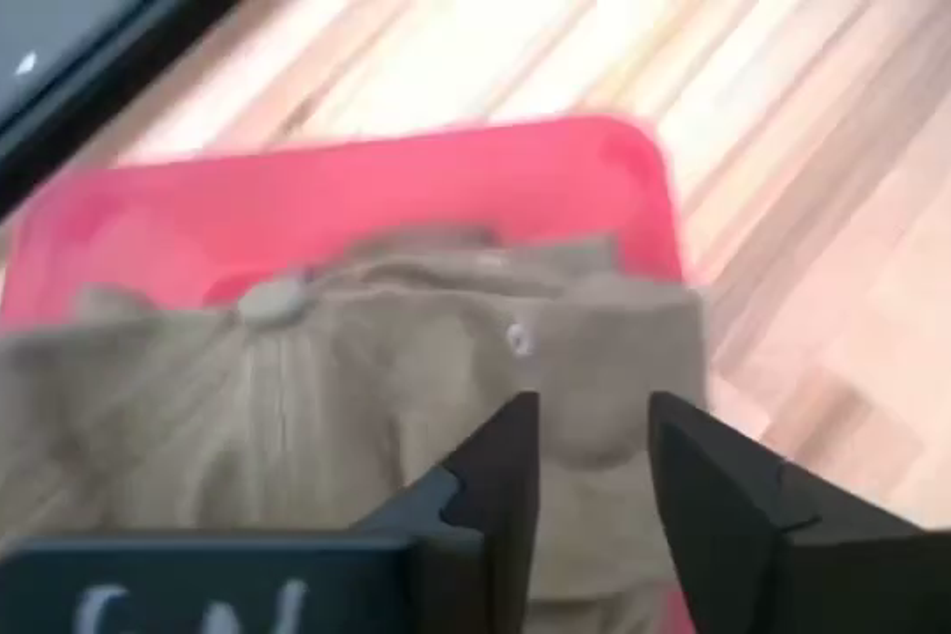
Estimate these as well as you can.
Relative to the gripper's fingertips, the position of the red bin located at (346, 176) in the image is higher.
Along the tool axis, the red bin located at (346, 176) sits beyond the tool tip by 149 mm.
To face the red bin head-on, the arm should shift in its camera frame up.
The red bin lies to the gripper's left.
